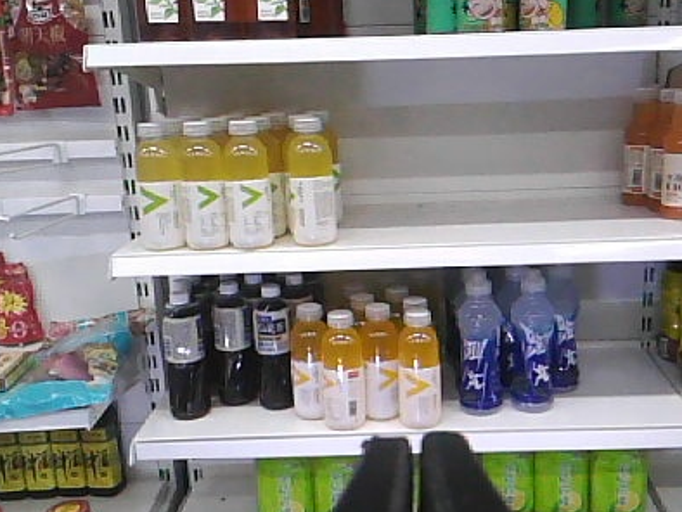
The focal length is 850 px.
Straight-line distance, the surface at (656, 464) to the surface at (137, 298): 105 centimetres.
Seen from the camera, the surface at (338, 341) lies at a depth of 132 centimetres.
The photo places the surface at (137, 298) at a depth of 167 centimetres.
